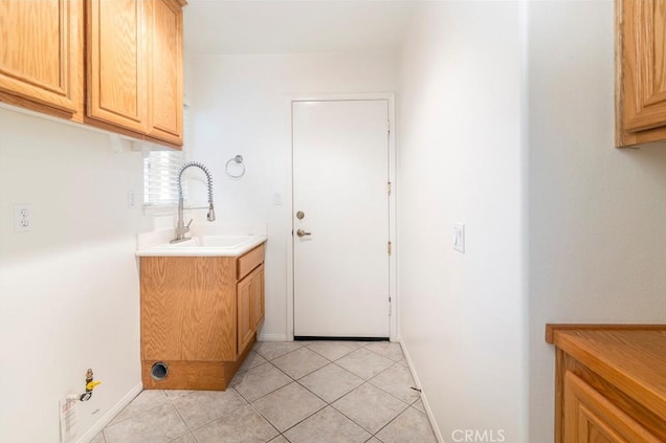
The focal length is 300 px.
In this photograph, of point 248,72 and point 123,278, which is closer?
point 123,278

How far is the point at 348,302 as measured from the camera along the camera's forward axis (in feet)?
8.56

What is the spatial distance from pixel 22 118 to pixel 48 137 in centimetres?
11

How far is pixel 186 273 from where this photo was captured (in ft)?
6.11

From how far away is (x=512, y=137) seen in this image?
795mm

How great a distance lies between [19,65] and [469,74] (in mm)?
1464

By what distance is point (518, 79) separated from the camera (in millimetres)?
768

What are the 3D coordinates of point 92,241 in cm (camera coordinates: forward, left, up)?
(151, 123, -10)

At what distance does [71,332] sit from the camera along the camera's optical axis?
140 centimetres

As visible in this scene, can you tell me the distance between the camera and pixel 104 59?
1.25 meters

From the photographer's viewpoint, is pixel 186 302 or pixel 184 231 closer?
pixel 186 302

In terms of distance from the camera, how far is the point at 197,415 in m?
1.68

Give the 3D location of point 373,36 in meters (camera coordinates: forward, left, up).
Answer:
(2.29, -0.31, 1.44)

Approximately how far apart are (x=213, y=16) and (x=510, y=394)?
2.63 metres

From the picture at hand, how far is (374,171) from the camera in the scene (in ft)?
8.43

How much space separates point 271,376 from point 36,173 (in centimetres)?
172

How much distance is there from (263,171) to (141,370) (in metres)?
1.69

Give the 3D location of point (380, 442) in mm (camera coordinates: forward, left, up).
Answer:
(1477, -239, -1105)

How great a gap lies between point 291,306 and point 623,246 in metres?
2.26

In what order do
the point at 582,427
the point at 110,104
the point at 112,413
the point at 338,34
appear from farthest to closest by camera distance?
1. the point at 338,34
2. the point at 112,413
3. the point at 110,104
4. the point at 582,427

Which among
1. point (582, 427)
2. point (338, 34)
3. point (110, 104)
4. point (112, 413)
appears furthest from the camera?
point (338, 34)

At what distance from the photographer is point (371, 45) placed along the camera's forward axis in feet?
7.97

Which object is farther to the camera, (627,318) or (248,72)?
(248,72)
